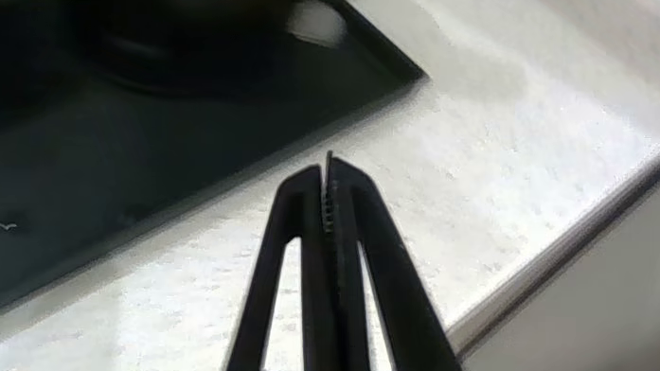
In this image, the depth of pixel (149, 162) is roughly 284 mm.
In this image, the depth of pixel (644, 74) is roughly 408 mm.
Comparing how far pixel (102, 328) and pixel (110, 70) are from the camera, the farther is pixel (110, 70).
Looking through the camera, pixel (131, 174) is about 277 mm away.
